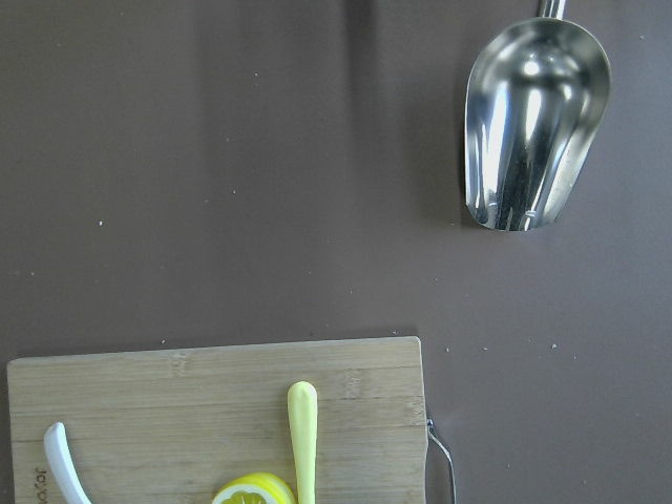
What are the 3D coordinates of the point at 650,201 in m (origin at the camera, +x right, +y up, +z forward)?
(0.239, 0.038, 0.370)

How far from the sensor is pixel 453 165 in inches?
14.98

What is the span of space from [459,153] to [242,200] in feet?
0.578

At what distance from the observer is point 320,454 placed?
0.368m

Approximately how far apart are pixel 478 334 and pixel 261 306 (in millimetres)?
172

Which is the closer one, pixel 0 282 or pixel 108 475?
pixel 108 475

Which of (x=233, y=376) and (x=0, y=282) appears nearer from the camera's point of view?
(x=233, y=376)

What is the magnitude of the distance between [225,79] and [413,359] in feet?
0.877

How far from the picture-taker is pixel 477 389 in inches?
14.85

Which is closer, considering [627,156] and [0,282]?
[627,156]

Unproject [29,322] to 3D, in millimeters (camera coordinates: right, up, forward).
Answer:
(-255, -60, 402)

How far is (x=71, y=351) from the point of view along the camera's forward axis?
399mm

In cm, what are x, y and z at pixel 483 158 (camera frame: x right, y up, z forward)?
(10.8, 6.8, 35.8)

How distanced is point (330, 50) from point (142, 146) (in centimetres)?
17.1

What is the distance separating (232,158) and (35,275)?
192 millimetres

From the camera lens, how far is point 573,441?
37.2 cm

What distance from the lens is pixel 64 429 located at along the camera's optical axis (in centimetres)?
37.9

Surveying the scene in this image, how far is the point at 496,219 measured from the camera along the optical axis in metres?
0.369

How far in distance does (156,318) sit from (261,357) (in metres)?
0.095

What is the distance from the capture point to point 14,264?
1.323 feet

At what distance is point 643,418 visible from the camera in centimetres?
36.9
